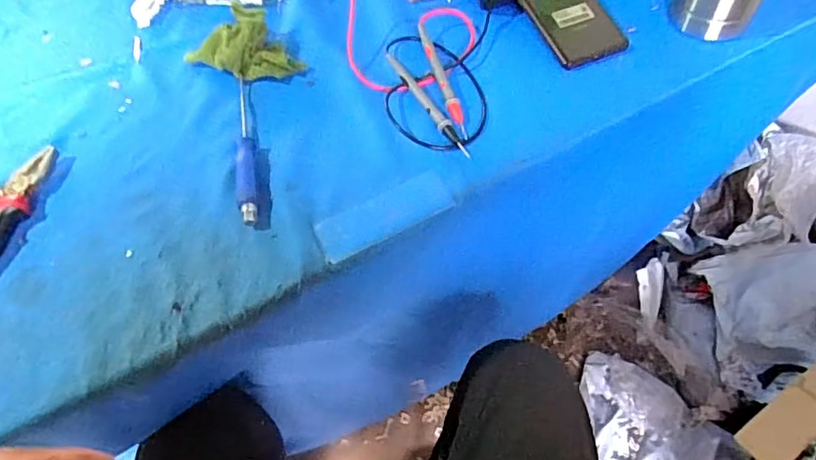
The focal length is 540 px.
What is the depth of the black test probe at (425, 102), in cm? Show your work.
Endpoints: (391, 53), (467, 157)
Real size ~ 12.0 cm
Size in pixels = sqrt((467 - 391)**2 + (157 - 53)**2) = 129 px
Distance from the camera = focal length * real size / size in pixels = 540 * 12.0 / 129 = 50.2 cm
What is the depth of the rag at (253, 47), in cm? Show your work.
Endpoints: (207, 35), (307, 69)
Real size ~ 10.7 cm
Size in pixels = sqrt((307 - 207)**2 + (69 - 35)**2) = 106 px
Distance from the camera = focal length * real size / size in pixels = 540 * 10.7 / 106 = 54.5 cm
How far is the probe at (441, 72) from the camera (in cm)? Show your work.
Endpoints: (421, 22), (465, 136)
Real size ~ 11.8 cm
Size in pixels = sqrt((465 - 421)**2 + (136 - 22)**2) = 122 px
Distance from the camera = focal length * real size / size in pixels = 540 * 11.8 / 122 = 52.2 cm
